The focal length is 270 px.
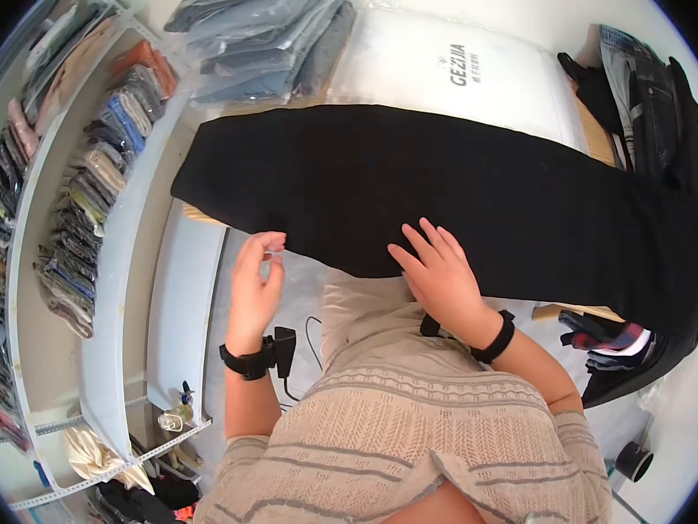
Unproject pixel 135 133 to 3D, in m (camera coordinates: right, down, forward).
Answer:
(-0.723, -0.448, 0.614)

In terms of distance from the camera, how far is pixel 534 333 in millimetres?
971

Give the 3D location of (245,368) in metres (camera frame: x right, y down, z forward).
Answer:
(-0.126, 0.128, 0.291)

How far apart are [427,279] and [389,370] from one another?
0.401 feet

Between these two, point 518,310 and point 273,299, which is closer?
point 273,299

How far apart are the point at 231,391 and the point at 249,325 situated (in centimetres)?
10.5

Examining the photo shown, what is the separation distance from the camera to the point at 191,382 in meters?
1.027

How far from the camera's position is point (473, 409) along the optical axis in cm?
18.9

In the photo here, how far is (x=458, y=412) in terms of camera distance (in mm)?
188

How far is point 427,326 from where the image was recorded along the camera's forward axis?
42.2 cm

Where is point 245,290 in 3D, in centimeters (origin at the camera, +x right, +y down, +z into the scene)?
(-11.7, 3.2, 28.8)

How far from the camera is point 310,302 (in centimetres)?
113.9

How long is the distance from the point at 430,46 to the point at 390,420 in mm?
616

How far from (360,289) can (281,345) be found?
10.23 inches

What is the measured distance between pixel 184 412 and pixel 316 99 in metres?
1.360

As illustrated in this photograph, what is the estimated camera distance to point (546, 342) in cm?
100.3

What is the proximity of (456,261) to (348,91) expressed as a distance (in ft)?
1.048

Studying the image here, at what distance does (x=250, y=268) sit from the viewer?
28.7cm

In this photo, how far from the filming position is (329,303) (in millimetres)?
583
